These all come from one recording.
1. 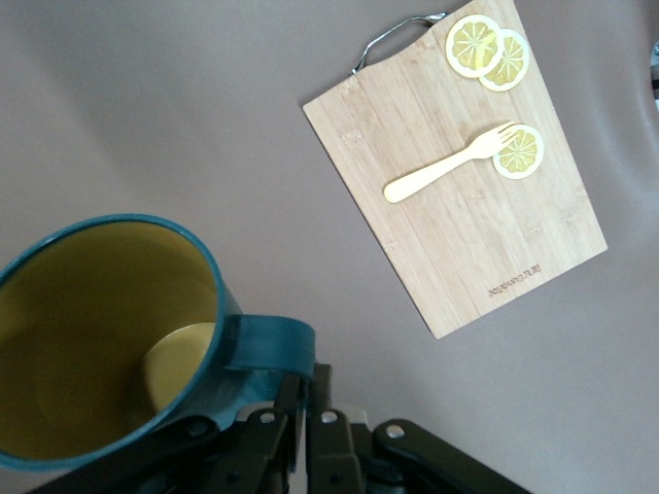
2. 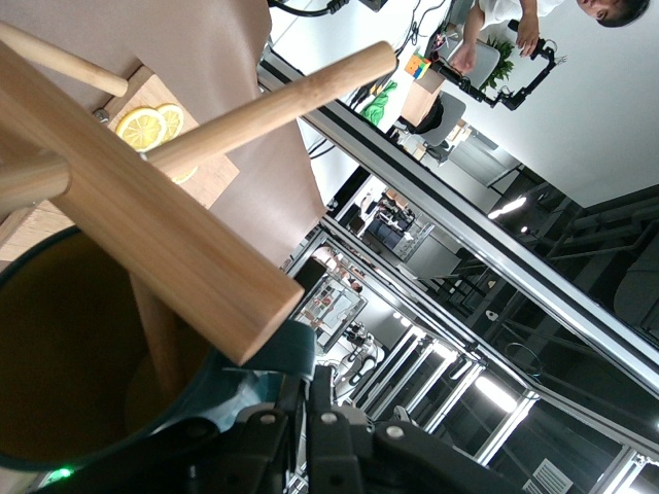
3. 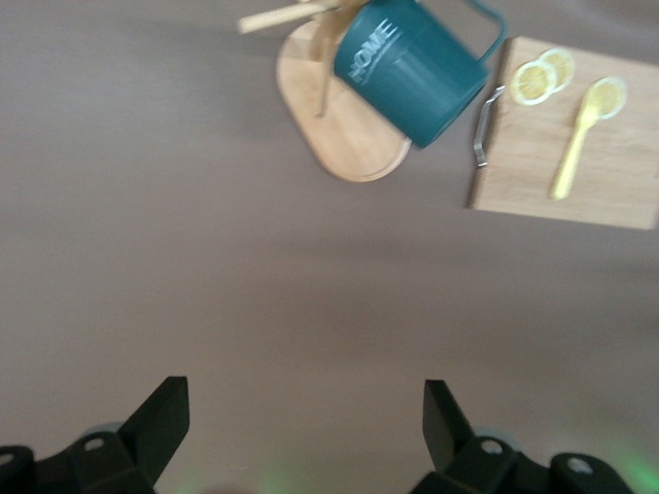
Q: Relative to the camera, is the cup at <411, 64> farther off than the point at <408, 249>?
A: No.
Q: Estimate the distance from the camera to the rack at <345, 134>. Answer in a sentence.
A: It's about 54.5 centimetres away.
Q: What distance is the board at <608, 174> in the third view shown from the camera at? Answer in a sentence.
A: I'd say 62.1 centimetres.
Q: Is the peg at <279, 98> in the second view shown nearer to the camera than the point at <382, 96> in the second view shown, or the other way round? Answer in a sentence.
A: The peg at <279, 98> in the second view shown is closer.
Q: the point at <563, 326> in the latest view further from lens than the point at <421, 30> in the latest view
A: Yes.
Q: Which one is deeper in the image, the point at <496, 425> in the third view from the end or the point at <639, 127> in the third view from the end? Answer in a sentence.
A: The point at <496, 425> in the third view from the end is the farther one.
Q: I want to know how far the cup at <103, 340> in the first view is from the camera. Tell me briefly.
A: Close to 18.7 centimetres.
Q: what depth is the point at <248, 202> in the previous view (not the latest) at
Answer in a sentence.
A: It's about 89.7 centimetres away.
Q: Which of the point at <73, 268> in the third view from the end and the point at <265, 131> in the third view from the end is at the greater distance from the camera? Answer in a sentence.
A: The point at <265, 131> in the third view from the end, it's more distant.
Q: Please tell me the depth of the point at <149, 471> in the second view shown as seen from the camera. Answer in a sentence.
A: The point at <149, 471> in the second view shown sits about 9.4 centimetres away.
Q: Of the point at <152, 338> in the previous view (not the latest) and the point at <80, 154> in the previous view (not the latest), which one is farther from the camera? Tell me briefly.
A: the point at <152, 338> in the previous view (not the latest)
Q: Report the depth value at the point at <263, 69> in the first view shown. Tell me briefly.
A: 42.6 centimetres from the camera.
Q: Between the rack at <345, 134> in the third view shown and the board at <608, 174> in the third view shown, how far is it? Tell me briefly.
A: Looks like 42.4 centimetres.
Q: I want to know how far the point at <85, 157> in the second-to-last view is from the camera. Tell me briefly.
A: 9.4 centimetres or so.
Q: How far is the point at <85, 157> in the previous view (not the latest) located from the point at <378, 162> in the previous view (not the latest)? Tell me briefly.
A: Just about 46.8 centimetres.
